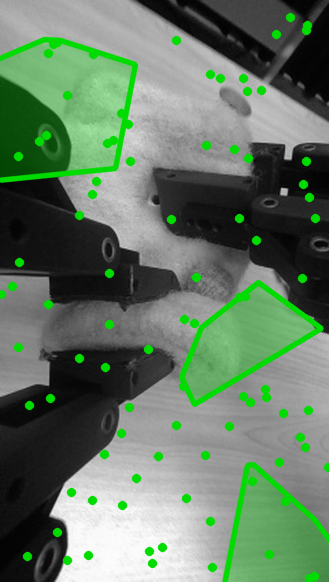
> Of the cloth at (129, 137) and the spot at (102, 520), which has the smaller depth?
The cloth at (129, 137) is nearer the lens.
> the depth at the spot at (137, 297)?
It's 7.5 cm away.
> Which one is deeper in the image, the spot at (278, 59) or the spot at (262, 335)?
The spot at (278, 59) is the more distant one.
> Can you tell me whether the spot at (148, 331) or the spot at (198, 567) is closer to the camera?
The spot at (148, 331) is the nearer one.
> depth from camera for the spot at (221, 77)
It's roughly 39.3 cm from the lens.
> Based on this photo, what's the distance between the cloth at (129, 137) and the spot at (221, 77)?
39.5 cm
